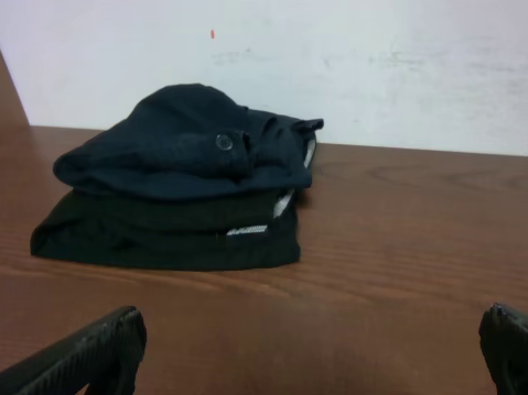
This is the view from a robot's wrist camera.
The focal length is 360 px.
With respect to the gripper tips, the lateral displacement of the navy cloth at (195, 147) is 12.1 centimeters to the left.
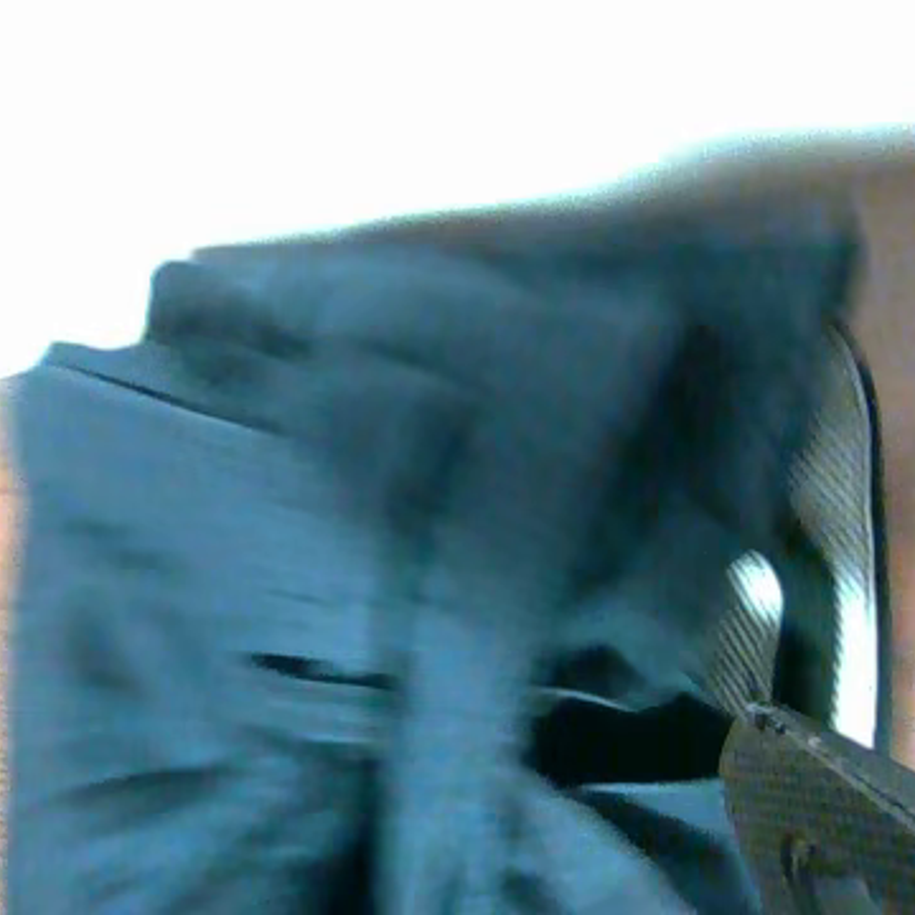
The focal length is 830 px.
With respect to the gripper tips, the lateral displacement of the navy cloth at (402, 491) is 1.8 centimeters to the right.
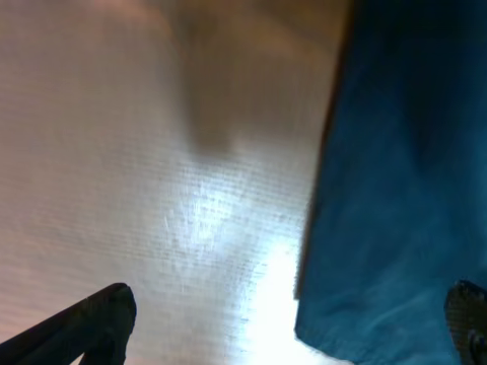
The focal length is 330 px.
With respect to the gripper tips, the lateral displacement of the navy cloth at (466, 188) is 9.0 centimeters to the right.
